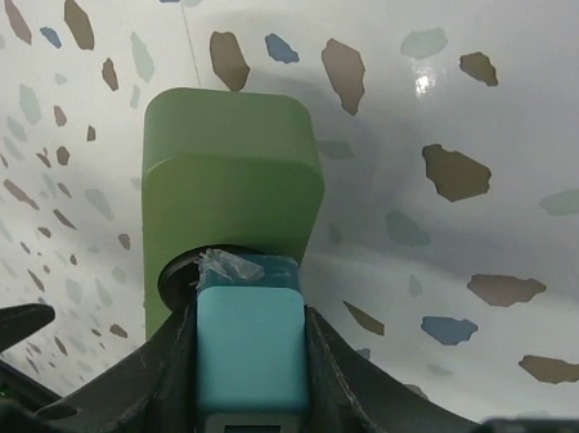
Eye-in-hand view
Is it the case that point <218, 393> lies farther from the camera than point <305, 95>? Answer: nope
distance camera point <461, 351>
(in millimetres) No need to be exact. Answer: The camera is 170 millimetres from point <461, 351>.
Tell me the distance from the viewpoint to point <421, 109>. (in millimetres) No need to be exact. Answer: I'd say 139 millimetres.
Is point <402, 271> nearer the camera than point <477, 189>, or is it the reverse? Answer: It looks like point <477, 189> is nearer.
So how far away from us is point <260, 16> in this picture? (in millimetres) No need to be exact. Answer: It's roughly 150 millimetres from the lens.
